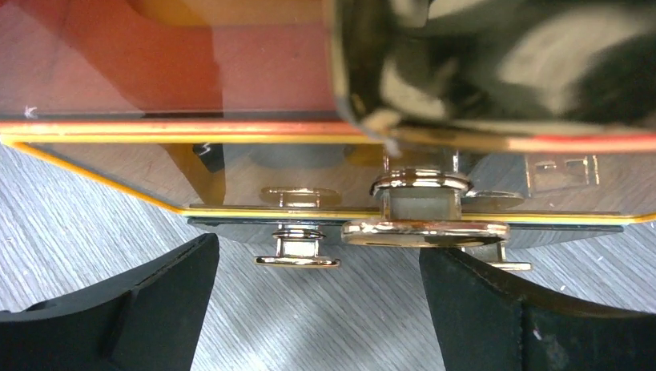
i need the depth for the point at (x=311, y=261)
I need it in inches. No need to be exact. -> 6 inches
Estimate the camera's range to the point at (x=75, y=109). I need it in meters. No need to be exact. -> 0.07 meters
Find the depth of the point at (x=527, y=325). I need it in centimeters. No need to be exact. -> 7 centimeters
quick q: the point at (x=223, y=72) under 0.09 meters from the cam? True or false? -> true
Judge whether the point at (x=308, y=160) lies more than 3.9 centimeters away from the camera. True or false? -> true
